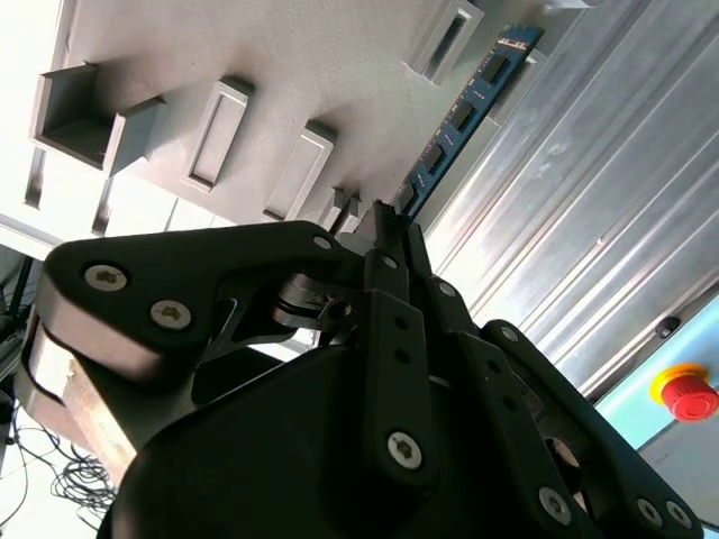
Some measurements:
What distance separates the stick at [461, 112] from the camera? 0.165 meters
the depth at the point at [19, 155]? 0.249 meters
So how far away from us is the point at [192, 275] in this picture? 0.085 meters
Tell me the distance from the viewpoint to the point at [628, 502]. 0.082 meters
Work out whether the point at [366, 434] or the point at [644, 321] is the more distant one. The point at [644, 321]
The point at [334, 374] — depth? 0.083 meters
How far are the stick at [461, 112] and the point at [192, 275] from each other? 0.121 meters
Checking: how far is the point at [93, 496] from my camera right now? 1.552 meters
